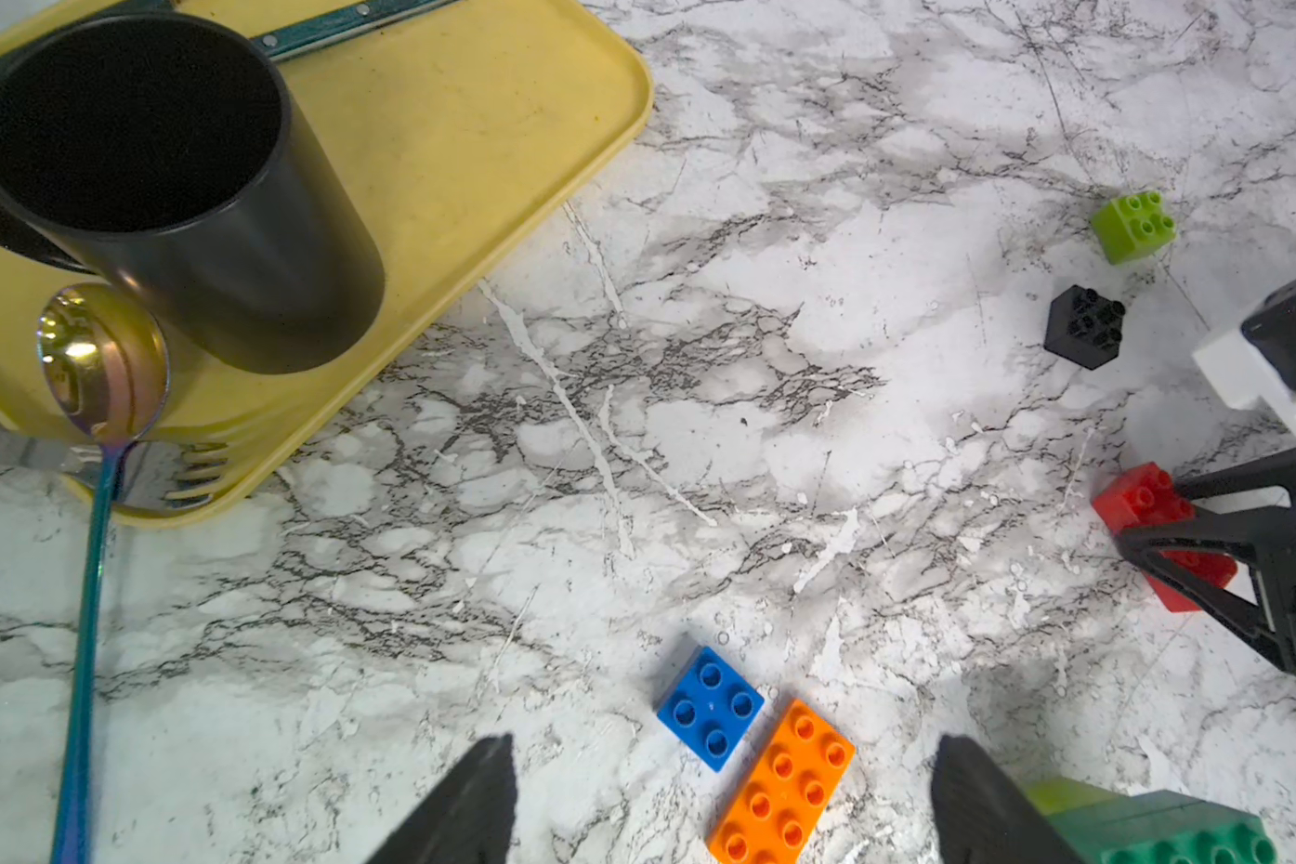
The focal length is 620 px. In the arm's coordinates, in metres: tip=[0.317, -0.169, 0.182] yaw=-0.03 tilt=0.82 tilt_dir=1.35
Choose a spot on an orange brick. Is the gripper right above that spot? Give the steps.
Orange brick: at (772, 818)
Where the gripper would land: (628, 692)
Offset right in the picture: about 0.057 m
Offset up in the picture: about -0.042 m
Picture right, in the arm's axes = (cos(yaw), sin(yaw)) = (cos(-0.03), sin(-0.03)) = (1.000, -0.030)
Picture up, in the arm's axes = (-sin(yaw), cos(yaw)) = (0.030, 1.000)
Move = offset right * picture right + offset up * picture up = 0.057 * (1.000, -0.030) + (-0.042) * (0.030, 1.000) = (0.056, -0.044) m
Goal = tip + move = (0.317, -0.169) + (0.056, -0.044) = (0.373, -0.213) m
Distance to move = sqrt(0.056^2 + (-0.044)^2) = 0.071 m
Lined up (within 0.02 m)? 0.071 >= 0.02, so no
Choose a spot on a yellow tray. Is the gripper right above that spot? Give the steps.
Yellow tray: at (468, 111)
Where the gripper would land: (628, 692)
Offset right in the picture: about -0.091 m
Offset up in the picture: about 0.250 m
Picture right, in the arm's axes = (cos(yaw), sin(yaw)) = (cos(-0.03), sin(-0.03)) = (1.000, -0.030)
Picture up, in the arm's axes = (-sin(yaw), cos(yaw)) = (0.030, 1.000)
Move = offset right * picture right + offset up * picture up = -0.091 * (1.000, -0.030) + 0.250 * (0.030, 1.000) = (-0.083, 0.253) m
Goal = tip + move = (0.317, -0.169) + (-0.083, 0.253) = (0.234, 0.084) m
Distance to move = sqrt((-0.083)^2 + 0.253^2) = 0.266 m
Lined up (within 0.02 m)? 0.266 >= 0.02, so no
